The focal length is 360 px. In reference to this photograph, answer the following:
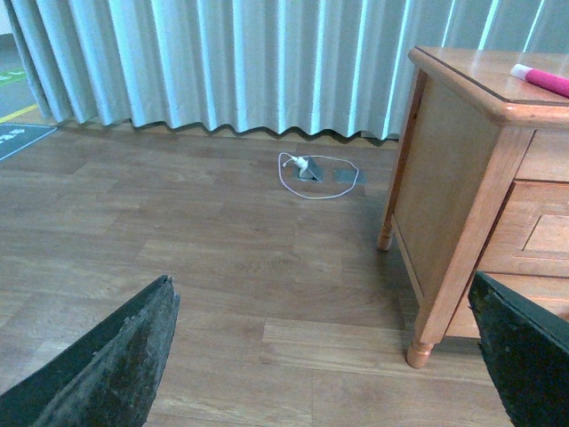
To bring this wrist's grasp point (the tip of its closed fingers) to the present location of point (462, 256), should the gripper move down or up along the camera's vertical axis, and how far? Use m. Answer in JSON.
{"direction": "down", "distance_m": 0.036}

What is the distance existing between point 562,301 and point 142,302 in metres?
0.674

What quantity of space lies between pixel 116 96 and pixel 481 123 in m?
1.637

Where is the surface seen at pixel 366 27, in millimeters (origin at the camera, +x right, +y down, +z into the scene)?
(326, -759, 1396)

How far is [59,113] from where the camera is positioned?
5.469 feet

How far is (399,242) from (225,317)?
43.8 centimetres

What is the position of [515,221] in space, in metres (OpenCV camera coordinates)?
(0.309, 0.004, 0.471)

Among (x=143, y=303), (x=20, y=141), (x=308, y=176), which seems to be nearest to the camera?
(x=143, y=303)

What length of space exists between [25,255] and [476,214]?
1056 mm

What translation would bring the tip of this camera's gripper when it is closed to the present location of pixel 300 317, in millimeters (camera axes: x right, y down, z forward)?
(27, 202, 694)

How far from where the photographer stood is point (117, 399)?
71 mm

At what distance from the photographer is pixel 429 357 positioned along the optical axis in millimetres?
714

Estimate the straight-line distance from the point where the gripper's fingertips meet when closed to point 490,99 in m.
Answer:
0.404

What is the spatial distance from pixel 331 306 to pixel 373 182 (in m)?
0.668

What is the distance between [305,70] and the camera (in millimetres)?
1517

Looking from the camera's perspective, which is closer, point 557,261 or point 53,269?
point 557,261

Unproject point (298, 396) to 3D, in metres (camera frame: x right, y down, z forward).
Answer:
(0.025, 0.320, 0.637)

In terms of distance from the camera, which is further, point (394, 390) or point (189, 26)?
point (189, 26)

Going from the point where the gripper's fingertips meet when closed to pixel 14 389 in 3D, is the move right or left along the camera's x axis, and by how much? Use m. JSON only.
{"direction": "left", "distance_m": 0.057}

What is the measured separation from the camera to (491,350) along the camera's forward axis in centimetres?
8.9

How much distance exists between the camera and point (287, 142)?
1.644 metres

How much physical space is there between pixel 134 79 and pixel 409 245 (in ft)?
4.572

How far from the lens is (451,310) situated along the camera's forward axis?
573 millimetres

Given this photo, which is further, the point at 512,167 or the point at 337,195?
the point at 337,195

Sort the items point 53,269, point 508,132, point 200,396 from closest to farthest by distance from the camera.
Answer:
point 508,132 → point 200,396 → point 53,269

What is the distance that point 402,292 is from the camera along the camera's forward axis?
34.33 inches

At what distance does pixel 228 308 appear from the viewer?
0.810 metres
